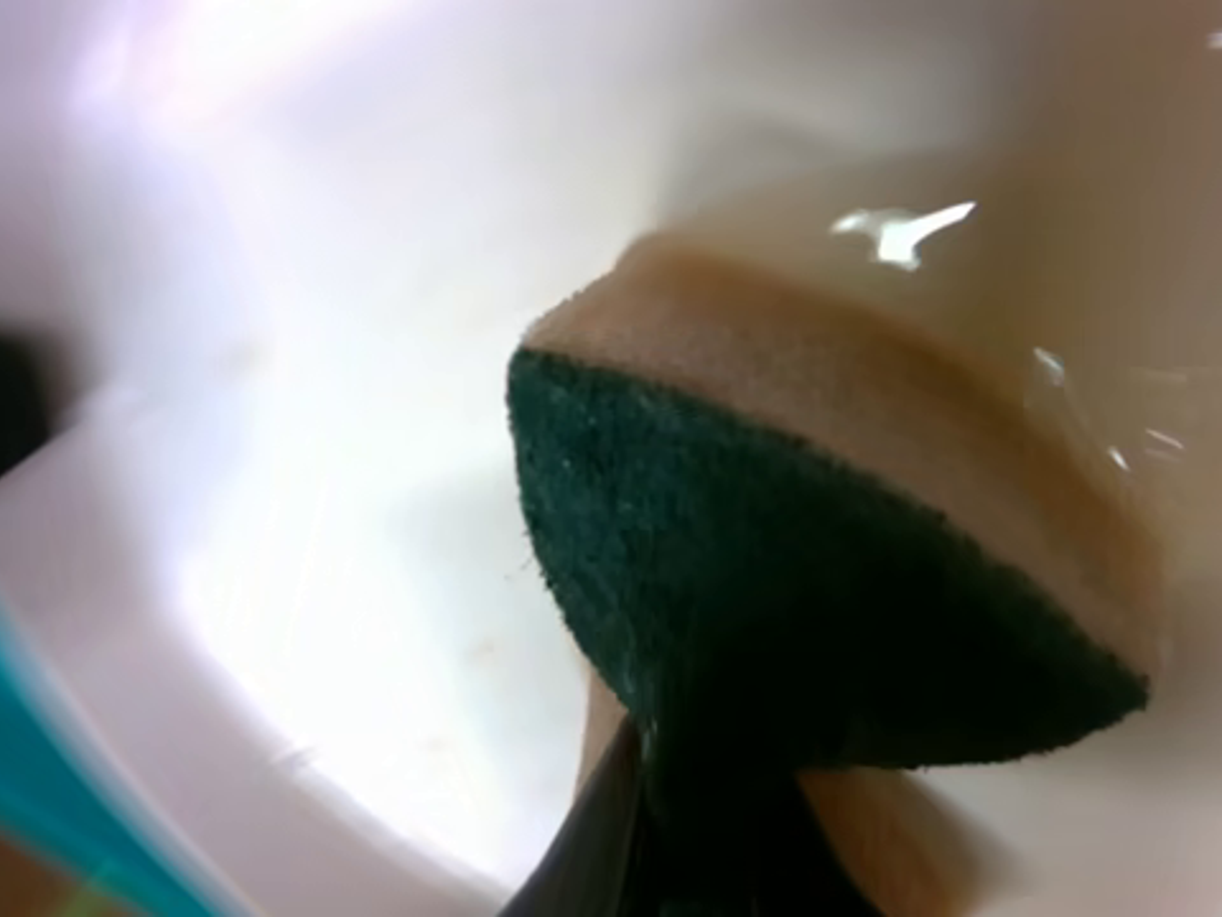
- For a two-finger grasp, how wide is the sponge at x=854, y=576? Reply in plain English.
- Measured across, the sponge at x=854, y=576 comes to 5.0 cm.
